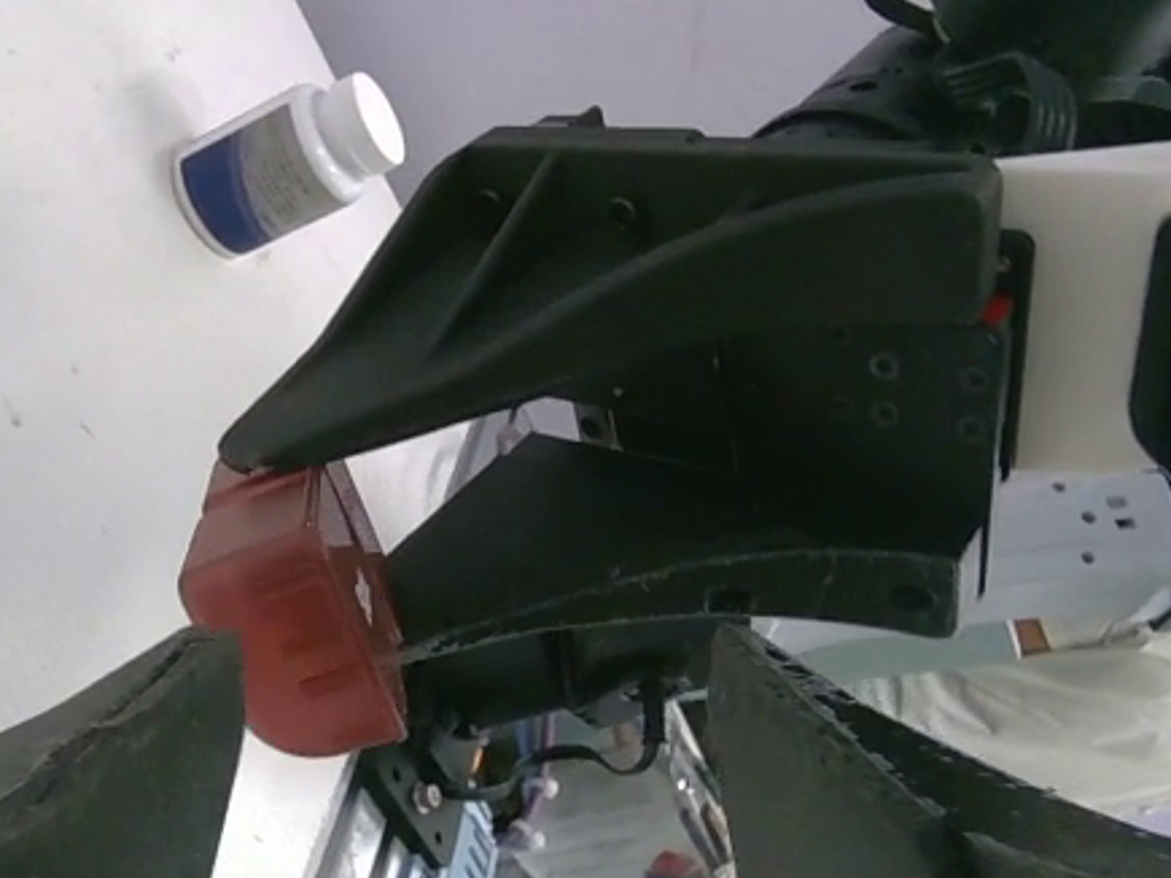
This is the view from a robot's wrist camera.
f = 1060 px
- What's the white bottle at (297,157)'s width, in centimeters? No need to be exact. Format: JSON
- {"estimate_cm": 5}
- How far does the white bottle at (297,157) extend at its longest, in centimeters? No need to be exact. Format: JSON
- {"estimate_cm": 9}
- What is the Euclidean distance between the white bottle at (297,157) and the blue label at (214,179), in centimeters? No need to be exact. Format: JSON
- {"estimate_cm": 4}
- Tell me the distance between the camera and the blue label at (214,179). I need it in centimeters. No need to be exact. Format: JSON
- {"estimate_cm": 43}
